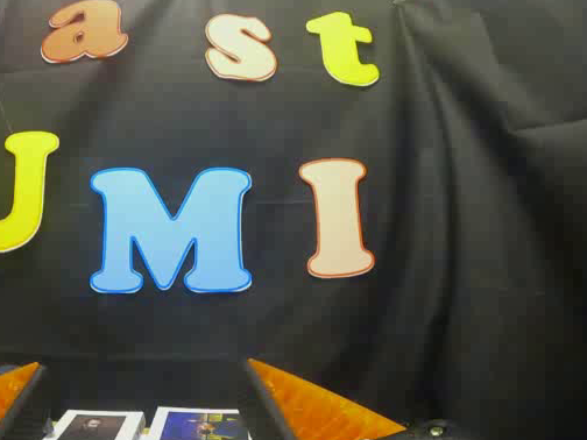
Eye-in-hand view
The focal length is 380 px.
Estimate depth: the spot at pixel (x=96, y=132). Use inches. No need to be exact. 29
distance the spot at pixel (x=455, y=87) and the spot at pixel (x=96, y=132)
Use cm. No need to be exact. 89
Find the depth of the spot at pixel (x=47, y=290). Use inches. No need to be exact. 26
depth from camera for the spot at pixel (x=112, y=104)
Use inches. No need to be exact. 30
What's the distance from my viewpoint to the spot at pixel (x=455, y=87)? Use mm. 869
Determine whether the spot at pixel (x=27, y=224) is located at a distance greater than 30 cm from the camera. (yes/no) yes
